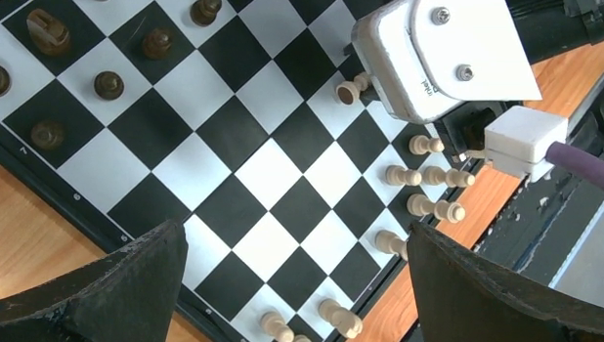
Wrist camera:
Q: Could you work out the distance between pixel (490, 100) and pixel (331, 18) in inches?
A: about 7.3 in
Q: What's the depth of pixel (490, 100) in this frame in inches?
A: about 5.5 in
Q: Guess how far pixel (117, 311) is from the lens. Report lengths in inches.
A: about 3.6 in
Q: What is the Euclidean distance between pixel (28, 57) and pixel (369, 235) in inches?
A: about 9.8 in
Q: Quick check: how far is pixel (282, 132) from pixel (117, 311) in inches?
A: about 8.2 in
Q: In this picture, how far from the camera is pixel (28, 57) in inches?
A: about 8.7 in
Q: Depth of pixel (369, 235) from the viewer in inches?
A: about 12.9 in
